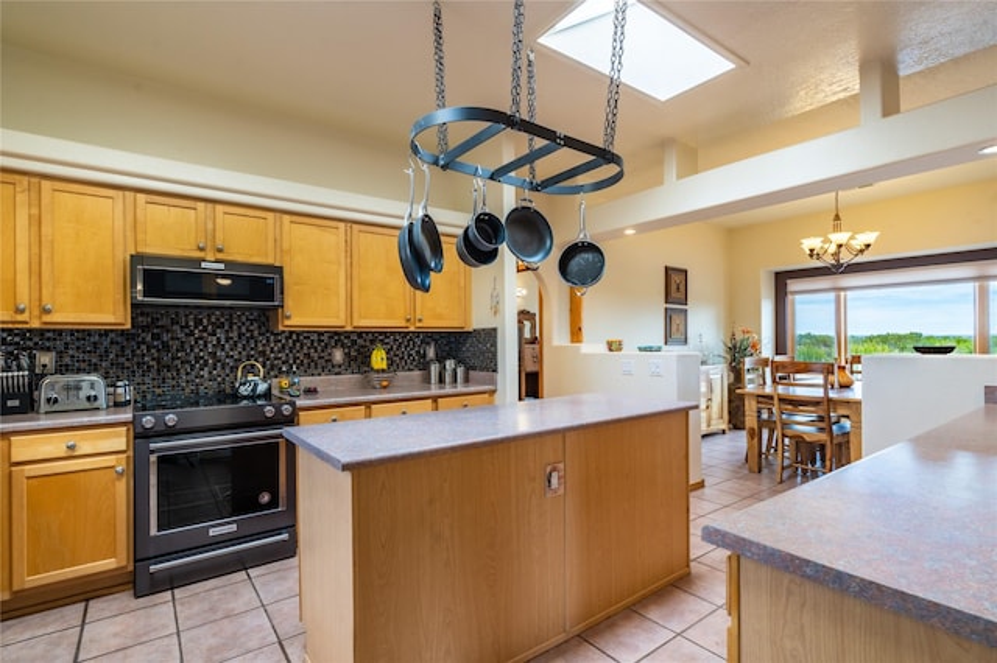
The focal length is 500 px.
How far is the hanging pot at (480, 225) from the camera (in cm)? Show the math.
Edge pixels: (485, 182), (462, 261)
Actual size ≈ 36.6 cm
Size in pixels = √((485 − 462)² + (261 − 182)²) = 82 px
Depth = focal length × actual size / size in pixels = 500 × 36.6 / 82 = 223.2 cm
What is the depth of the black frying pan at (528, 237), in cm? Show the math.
Edge pixels: (509, 211), (548, 257)
Actual size ≈ 28.1 cm
Size in pixels = √((548 − 509)² + (257 − 211)²) = 60 px
Depth = focal length × actual size / size in pixels = 500 × 28.1 / 60 = 234.2 cm
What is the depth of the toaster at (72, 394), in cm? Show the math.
Edge pixels: (37, 394), (106, 390)
Actual size ≈ 37.1 cm
Size in pixels = √((106 − 37)² + (394 − 390)²) = 69 px
Depth = focal length × actual size / size in pixels = 500 × 37.1 / 69 = 268.8 cm
